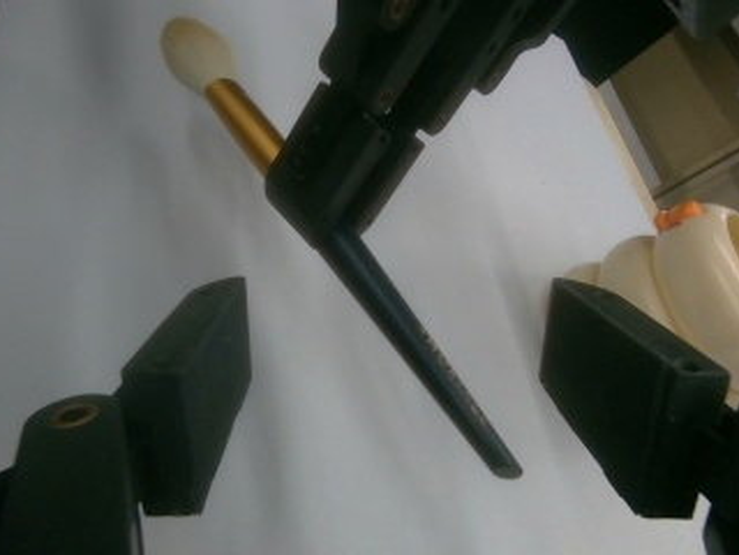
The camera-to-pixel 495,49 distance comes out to 136 mm.
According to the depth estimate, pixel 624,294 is 254 mm from the camera.
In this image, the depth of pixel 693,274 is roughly 230 mm.
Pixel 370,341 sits 213 mm from the camera.
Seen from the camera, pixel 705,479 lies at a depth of 75 mm.
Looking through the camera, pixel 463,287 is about 266 mm away.
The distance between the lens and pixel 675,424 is 76 mm.
